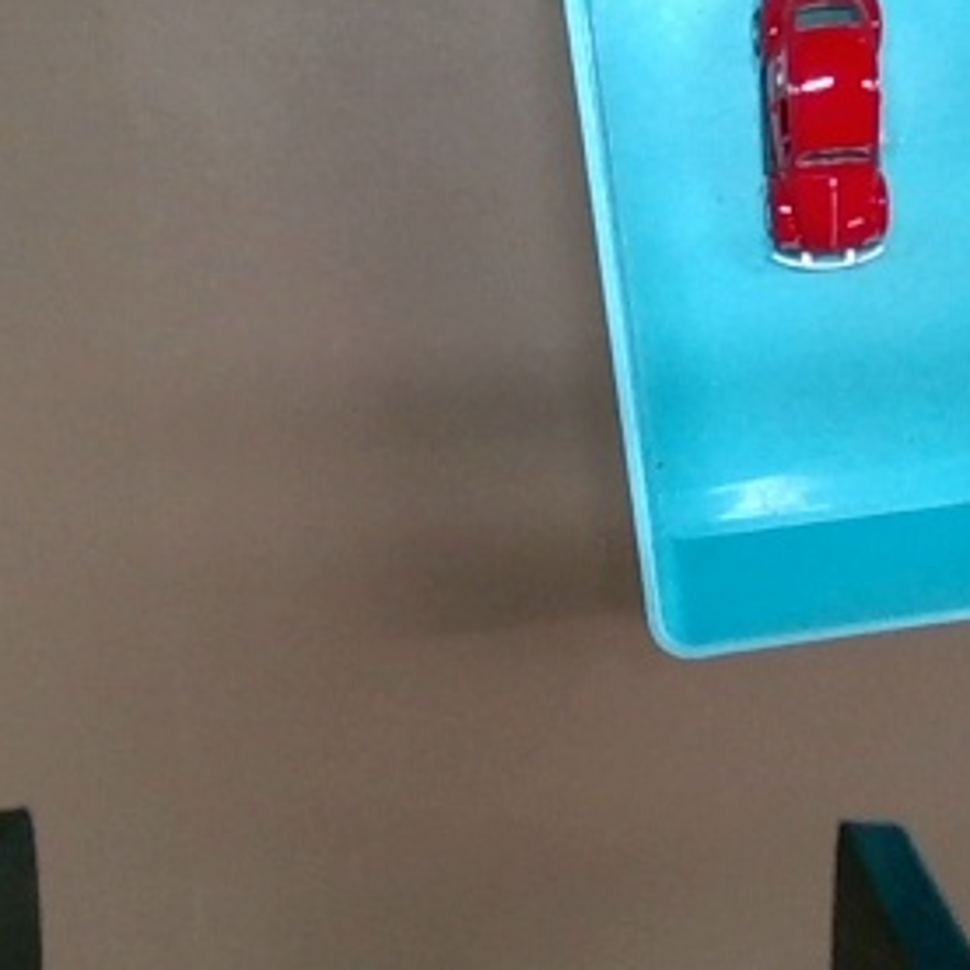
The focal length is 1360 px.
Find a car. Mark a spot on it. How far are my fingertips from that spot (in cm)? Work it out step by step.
Where the fingertips would meet: at (448, 856), depth ≈ 16.4 cm
Car: at (821, 173), depth ≈ 49.7 cm
Ahead = object depth − fingertip depth = 49.7 − 16.4 = 33.3 cm
Right of the fingertips ≈ 11.5 cm
Down from the fingertips ≈ -12.9 cm
Distance = √(ahead² + right² + down²) = √(33.3² + 11.5² + (-12.9)²) = 37.5 cm
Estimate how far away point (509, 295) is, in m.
0.539
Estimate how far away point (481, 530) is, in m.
0.554
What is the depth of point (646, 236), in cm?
53.6
